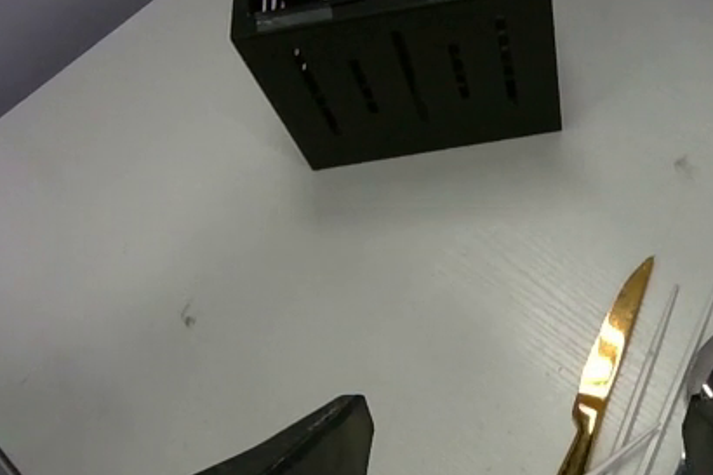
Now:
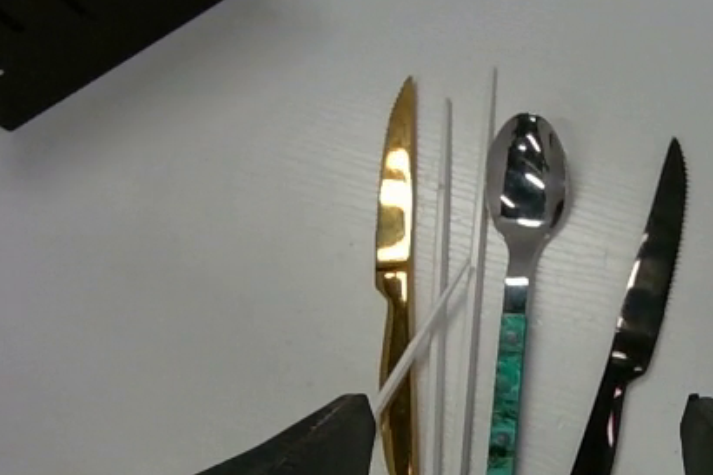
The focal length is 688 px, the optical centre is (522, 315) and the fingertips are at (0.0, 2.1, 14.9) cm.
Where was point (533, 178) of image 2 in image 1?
out of view
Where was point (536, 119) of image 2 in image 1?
out of view
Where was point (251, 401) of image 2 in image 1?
[433, 464]
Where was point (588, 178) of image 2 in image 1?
out of view
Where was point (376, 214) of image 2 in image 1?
[588, 353]
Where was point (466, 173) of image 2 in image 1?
[674, 350]
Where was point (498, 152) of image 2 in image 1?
[712, 347]
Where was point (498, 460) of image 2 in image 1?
out of view
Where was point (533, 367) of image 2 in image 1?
out of view
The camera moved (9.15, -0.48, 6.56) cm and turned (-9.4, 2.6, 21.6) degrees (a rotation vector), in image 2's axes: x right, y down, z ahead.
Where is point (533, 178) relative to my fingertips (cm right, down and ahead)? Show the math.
Same point in image 1: out of view, so can't triangulate
Depth by eye: about 32.3 cm
Right of the camera = (x - centre x) * depth / focal length = (533 - 522) * 32.3 / 688 = 0.5 cm
Down from the camera = (y - centre y) * depth / focal length = (178 - 315) * 32.3 / 688 = -6.4 cm
From the fingertips = (right, down, depth) - fingertips = (0.5, -6.4, 32.3) - (0.0, 2.1, 14.9) = (0.5, -8.5, 17.4) cm
Between the fingers? no
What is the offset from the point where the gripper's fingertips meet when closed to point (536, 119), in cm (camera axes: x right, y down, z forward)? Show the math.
Same point in image 1: out of view, so can't triangulate
Depth by eye: about 32.5 cm
Right of the camera = (x - centre x) * depth / focal length = (536 - 522) * 32.5 / 688 = 0.7 cm
Down from the camera = (y - centre y) * depth / focal length = (119 - 315) * 32.5 / 688 = -9.3 cm
From the fingertips = (right, down, depth) - fingertips = (0.7, -9.3, 32.5) - (0.0, 2.1, 14.9) = (0.7, -11.4, 17.6) cm
Between the fingers? no
